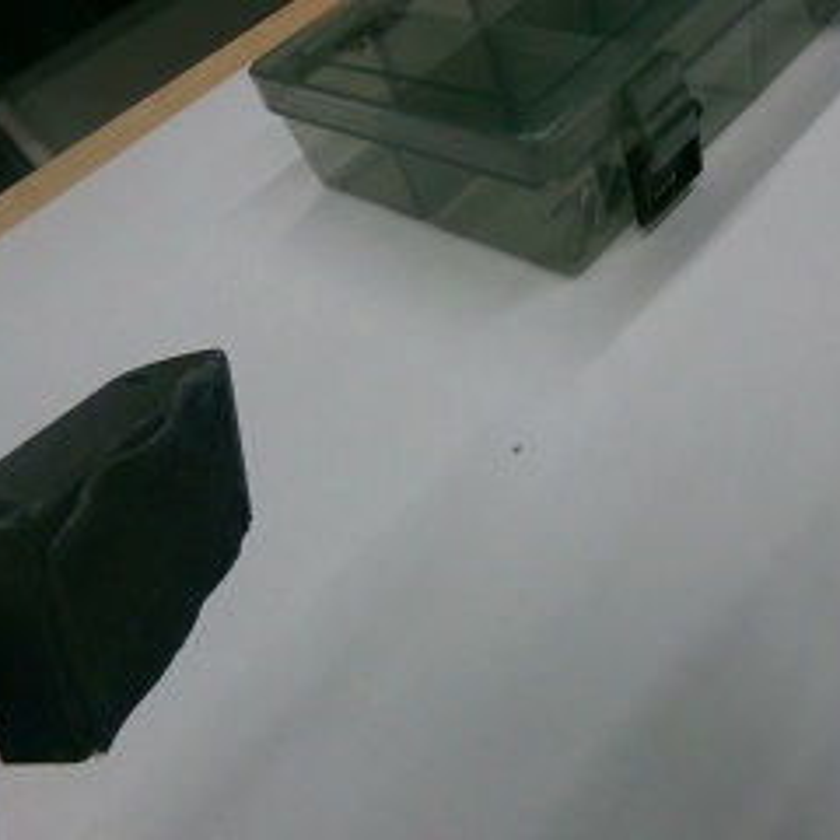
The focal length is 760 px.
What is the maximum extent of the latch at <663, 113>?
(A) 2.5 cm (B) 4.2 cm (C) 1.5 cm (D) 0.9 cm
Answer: (B) 4.2 cm
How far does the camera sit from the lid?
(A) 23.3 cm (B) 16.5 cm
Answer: (A) 23.3 cm
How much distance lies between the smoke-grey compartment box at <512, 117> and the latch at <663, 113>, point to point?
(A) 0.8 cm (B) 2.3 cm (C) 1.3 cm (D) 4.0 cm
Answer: (D) 4.0 cm
